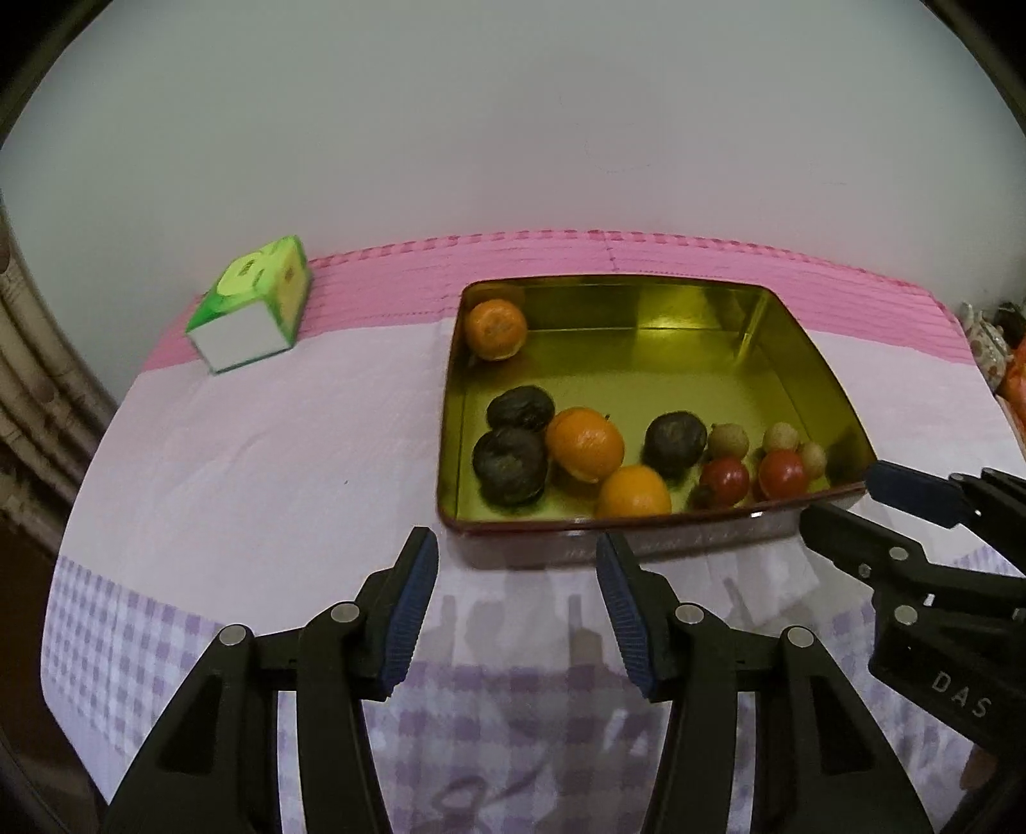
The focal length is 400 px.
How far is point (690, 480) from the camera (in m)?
0.212
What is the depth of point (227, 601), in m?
0.176
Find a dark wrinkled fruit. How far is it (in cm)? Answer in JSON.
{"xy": [511, 464], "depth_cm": 19.6}
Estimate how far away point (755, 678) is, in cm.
6.1
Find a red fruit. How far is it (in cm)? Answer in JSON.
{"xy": [782, 473], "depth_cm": 18.2}
